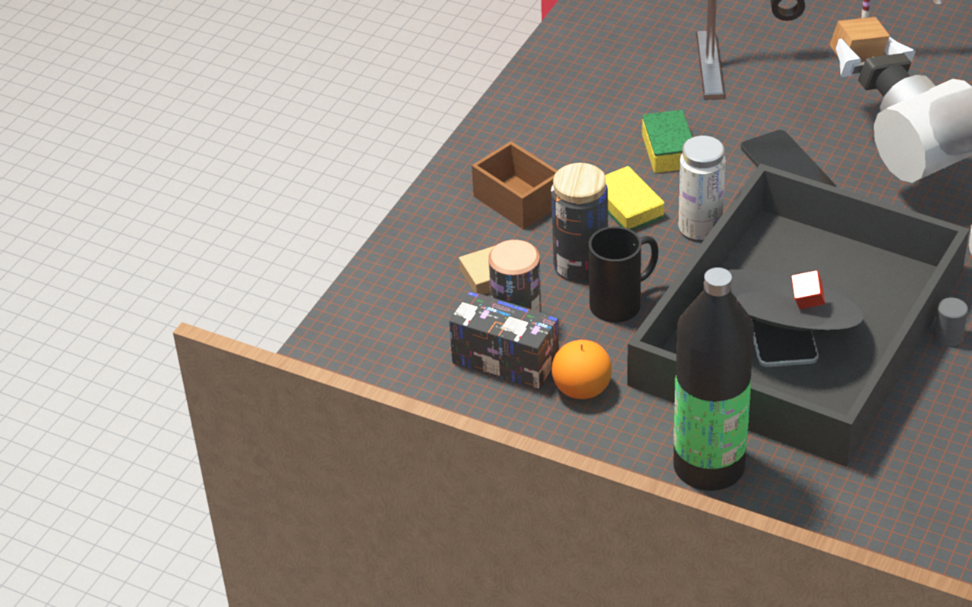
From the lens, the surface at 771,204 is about 282 cm away.
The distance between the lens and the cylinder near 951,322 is 260 cm.
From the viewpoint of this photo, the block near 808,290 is 262 cm away.
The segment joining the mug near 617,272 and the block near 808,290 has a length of 25 cm.
